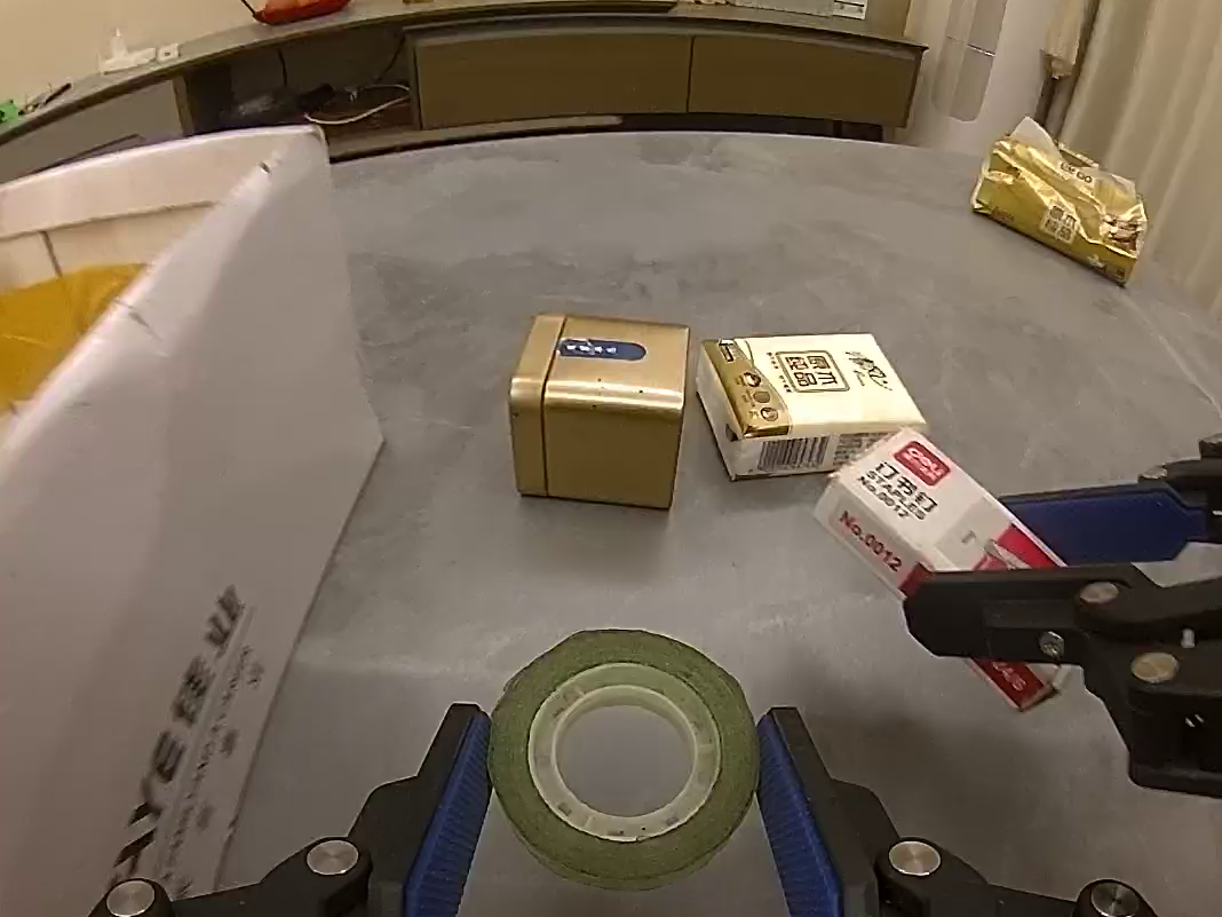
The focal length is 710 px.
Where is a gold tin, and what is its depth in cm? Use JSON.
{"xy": [601, 421], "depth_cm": 20.4}
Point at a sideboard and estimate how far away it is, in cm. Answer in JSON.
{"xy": [624, 61], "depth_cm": 120.7}
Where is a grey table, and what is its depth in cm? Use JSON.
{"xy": [852, 278], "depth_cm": 34.4}
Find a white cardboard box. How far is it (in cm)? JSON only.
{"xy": [86, 496], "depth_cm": 9.5}
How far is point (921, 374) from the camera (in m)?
0.294
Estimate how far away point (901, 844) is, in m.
0.080
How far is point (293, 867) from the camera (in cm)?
7.5
